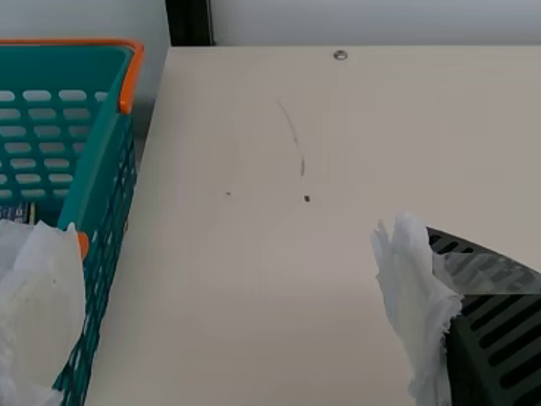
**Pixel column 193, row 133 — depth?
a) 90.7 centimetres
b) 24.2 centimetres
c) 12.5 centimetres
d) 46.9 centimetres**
d

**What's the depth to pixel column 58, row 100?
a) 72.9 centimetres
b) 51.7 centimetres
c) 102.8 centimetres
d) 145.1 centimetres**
b

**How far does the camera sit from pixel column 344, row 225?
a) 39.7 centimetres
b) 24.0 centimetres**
a

